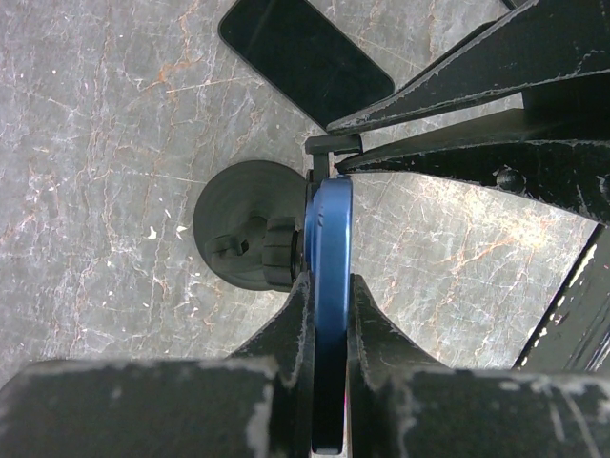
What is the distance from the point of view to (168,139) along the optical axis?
0.36 metres

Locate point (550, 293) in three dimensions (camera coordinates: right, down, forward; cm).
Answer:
(23.1, 6.1, 36.7)

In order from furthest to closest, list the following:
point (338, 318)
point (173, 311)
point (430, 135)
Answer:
1. point (173, 311)
2. point (430, 135)
3. point (338, 318)

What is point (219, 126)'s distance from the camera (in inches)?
14.19

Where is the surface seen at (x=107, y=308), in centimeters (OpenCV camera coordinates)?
(-17.3, 7.0, 37.8)

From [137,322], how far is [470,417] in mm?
389

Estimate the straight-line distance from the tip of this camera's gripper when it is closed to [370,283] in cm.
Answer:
22.9

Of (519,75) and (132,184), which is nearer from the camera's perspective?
(519,75)

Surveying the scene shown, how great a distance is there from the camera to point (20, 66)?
36.0 cm

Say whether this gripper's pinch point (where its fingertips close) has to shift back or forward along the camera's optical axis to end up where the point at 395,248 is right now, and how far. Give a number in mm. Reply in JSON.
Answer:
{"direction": "forward", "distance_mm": 218}

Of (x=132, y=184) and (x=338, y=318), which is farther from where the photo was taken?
(x=132, y=184)

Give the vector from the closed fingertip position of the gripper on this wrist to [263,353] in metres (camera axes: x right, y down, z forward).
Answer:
(-0.019, 0.005, -0.069)

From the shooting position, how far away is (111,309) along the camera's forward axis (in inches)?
14.88

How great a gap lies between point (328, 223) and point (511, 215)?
32.7cm

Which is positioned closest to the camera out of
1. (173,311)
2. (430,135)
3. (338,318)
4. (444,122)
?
(338,318)

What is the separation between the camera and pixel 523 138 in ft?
0.37

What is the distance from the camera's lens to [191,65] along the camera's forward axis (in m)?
0.36

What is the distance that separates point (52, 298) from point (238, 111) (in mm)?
230

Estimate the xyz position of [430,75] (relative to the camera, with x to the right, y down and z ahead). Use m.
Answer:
(0.039, -0.047, 0.124)

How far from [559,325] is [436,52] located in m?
0.28

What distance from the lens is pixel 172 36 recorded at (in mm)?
355

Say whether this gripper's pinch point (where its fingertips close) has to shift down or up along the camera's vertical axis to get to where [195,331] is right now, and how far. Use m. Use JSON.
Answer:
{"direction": "down", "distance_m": 0.073}

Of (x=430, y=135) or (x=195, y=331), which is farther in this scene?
(x=195, y=331)

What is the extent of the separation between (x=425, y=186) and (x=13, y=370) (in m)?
0.40

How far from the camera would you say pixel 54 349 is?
0.38 meters

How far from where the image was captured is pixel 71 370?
0.04 m
